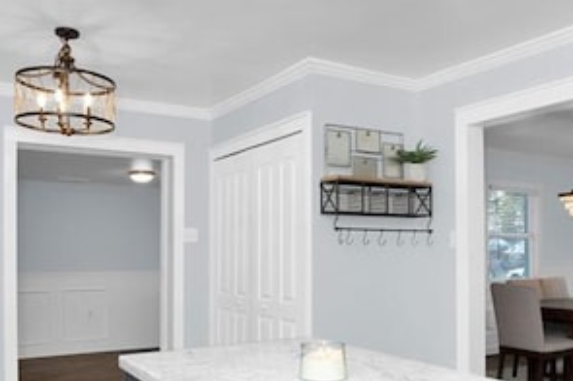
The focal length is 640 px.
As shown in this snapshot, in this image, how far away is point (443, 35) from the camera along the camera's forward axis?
3573 millimetres

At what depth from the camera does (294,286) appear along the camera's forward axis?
4.09 meters

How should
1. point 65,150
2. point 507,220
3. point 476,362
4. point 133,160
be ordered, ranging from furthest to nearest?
point 507,220 > point 133,160 > point 65,150 > point 476,362

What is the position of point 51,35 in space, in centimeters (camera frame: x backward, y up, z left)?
(-356, 83, 127)

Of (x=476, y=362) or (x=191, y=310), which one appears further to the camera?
(x=191, y=310)

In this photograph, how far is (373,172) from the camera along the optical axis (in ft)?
13.8

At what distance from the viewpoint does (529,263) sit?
25.3 feet

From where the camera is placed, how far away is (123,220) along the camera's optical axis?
8.09m

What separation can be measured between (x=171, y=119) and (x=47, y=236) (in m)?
3.27

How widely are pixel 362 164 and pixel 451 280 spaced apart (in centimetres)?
96

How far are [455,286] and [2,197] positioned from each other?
3.17m

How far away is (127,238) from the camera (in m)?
8.11

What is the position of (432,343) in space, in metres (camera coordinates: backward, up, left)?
(-4.22, -1.02, -0.97)

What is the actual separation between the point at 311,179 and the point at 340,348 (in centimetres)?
230

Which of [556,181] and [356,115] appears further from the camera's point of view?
[556,181]

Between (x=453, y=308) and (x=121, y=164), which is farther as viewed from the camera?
(x=121, y=164)

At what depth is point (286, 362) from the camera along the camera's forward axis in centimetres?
203

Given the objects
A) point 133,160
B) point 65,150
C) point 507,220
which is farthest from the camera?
point 507,220

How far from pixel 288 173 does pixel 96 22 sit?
1.52m

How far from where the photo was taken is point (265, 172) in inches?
178

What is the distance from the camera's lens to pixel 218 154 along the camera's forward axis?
17.0 feet

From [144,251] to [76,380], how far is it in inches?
98.1

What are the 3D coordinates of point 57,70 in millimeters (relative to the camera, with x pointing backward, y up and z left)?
(-3006, 540, 1051)
